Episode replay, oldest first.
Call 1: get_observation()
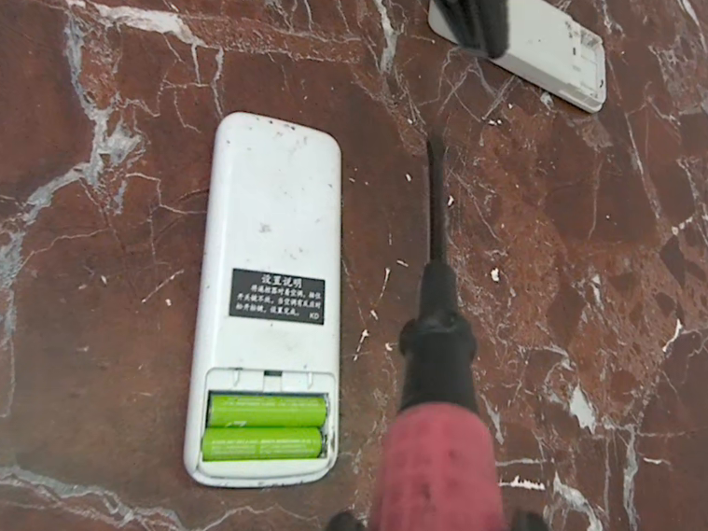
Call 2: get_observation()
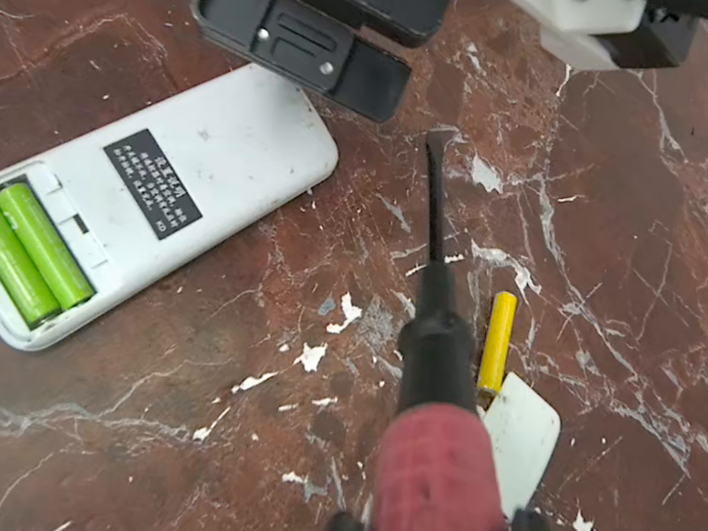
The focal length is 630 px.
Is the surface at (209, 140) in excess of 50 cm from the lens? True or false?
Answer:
false
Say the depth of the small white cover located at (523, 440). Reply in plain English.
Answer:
27.9 cm or so.
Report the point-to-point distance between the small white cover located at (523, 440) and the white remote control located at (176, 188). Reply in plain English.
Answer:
Looks like 17.4 cm.
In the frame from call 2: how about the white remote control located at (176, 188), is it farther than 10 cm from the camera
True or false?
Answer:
true
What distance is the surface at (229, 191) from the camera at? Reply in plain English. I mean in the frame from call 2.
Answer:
About 24.6 cm.
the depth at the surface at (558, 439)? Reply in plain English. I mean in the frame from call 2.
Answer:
Looks like 29.3 cm.
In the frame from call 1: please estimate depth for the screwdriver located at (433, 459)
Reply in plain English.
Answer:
The screwdriver located at (433, 459) sits about 10.2 cm away.
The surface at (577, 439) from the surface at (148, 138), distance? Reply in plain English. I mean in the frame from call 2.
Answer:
It's about 22.3 cm.
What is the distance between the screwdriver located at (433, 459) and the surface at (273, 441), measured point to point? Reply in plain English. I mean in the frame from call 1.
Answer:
They're about 14.9 cm apart.
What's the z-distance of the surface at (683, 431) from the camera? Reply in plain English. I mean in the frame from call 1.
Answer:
The camera is 35.2 cm from the surface at (683, 431).
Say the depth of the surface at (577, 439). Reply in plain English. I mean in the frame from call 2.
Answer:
It's 29.6 cm away.
